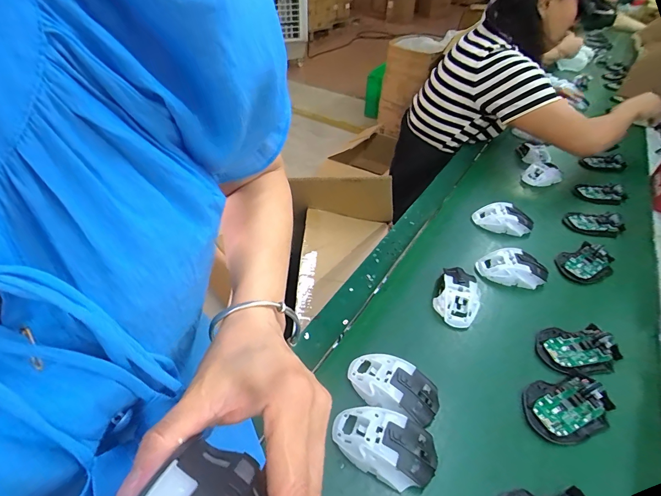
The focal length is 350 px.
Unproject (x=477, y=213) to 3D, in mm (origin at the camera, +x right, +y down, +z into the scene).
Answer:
(302, -72, 713)

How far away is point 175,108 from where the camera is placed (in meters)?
0.159

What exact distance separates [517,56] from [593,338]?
0.615m

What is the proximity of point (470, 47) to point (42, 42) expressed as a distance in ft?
3.112

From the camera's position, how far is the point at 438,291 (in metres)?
0.569

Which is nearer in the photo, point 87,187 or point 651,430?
point 87,187

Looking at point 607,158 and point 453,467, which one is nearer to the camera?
point 453,467

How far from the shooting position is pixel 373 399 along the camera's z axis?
0.418 meters

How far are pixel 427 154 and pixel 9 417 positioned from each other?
1031 millimetres

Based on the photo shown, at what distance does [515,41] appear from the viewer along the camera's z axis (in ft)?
2.554

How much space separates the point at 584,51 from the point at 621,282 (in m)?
1.293

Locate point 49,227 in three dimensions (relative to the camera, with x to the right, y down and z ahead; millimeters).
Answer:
(-109, -8, 134)

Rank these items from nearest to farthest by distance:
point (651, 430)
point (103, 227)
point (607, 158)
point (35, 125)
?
point (35, 125) < point (103, 227) < point (651, 430) < point (607, 158)

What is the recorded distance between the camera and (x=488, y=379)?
46.3 centimetres

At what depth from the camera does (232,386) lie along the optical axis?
0.586ft

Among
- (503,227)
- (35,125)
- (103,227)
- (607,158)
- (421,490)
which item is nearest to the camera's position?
(35,125)

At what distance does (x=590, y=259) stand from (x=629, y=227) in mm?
177

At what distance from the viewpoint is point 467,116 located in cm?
87.7

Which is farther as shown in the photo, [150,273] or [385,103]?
[385,103]

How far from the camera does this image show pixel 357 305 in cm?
55.9

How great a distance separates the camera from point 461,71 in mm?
865

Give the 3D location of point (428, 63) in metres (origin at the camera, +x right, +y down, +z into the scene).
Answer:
(0.514, -0.968, 1.819)

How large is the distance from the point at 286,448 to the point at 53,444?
9.4cm
